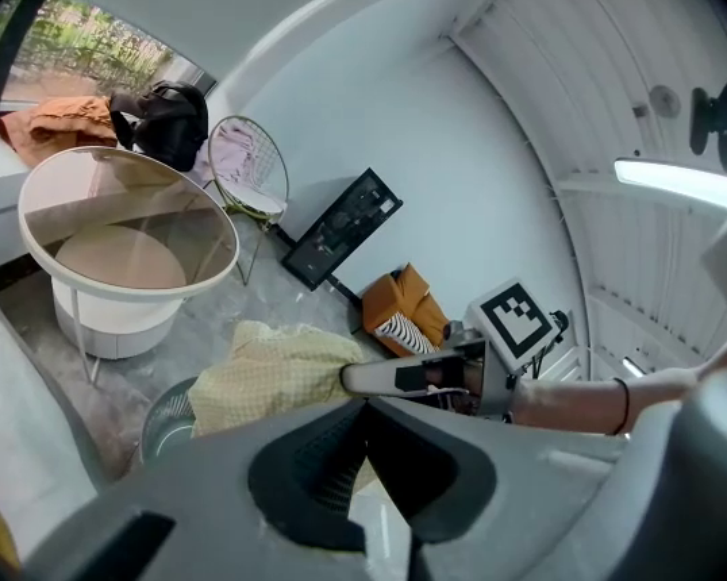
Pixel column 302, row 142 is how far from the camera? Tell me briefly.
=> Depth: 1.64 metres.
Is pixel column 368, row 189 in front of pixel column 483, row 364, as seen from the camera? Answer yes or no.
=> No
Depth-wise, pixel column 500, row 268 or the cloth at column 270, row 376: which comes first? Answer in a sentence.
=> Pretty sure it's the cloth at column 270, row 376.
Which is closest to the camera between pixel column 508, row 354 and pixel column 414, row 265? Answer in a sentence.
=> Pretty sure it's pixel column 508, row 354.
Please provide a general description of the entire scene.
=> The photo shows a tilted, wide-angle view of a room with pale walls, a grey floor and a white ceiling with a bright light. A round glass-topped table, a chair and a brown leather-look seat with a striped cushion are visible, along with a window showing greenery outside. In the foreground, a gripper and a second gripping device near a person's arm are close to a pale yellow checked cloth above a round container.
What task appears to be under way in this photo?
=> Handling laundry or cloth items
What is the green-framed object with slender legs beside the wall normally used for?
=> Sitting on
